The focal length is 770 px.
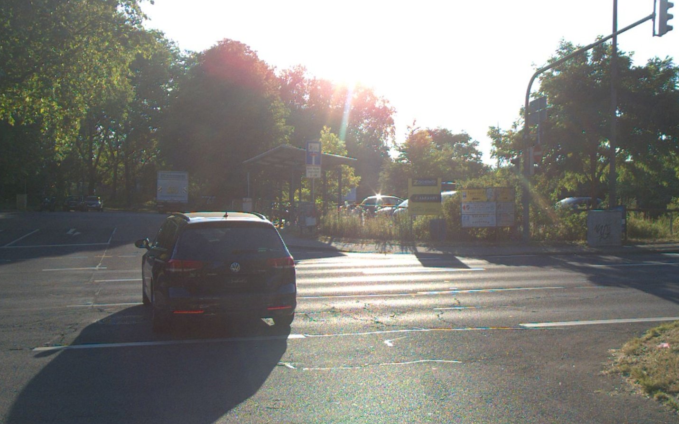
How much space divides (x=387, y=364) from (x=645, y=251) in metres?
18.4

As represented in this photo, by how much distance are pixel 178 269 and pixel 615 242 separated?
19.7 metres

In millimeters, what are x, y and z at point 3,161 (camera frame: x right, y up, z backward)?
(-24254, 3499, -56267)

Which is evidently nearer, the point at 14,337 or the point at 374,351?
the point at 374,351

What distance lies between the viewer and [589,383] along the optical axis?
694 cm

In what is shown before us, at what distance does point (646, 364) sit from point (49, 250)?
78.0ft

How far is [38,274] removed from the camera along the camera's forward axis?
18.8 metres

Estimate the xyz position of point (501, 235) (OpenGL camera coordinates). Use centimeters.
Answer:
(567, -79, -2658)

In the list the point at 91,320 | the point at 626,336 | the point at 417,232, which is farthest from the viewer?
the point at 417,232

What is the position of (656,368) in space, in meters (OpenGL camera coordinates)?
(2.99, -1.40, -7.13)

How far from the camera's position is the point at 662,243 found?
1031 inches

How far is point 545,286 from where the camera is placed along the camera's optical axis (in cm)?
1525

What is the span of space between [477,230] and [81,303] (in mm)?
16707

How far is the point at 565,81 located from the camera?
27489mm

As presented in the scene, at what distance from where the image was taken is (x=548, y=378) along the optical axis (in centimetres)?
703

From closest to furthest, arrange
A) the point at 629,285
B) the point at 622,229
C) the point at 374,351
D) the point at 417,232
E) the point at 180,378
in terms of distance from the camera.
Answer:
the point at 180,378 < the point at 374,351 < the point at 629,285 < the point at 622,229 < the point at 417,232

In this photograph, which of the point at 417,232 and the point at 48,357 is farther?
the point at 417,232

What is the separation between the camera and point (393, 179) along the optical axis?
7850cm

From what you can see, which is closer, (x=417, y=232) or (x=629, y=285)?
(x=629, y=285)

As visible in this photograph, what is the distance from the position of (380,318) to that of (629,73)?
62.4 ft

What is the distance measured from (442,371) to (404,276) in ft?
32.2

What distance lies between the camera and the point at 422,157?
256 feet

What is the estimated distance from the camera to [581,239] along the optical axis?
28.0m
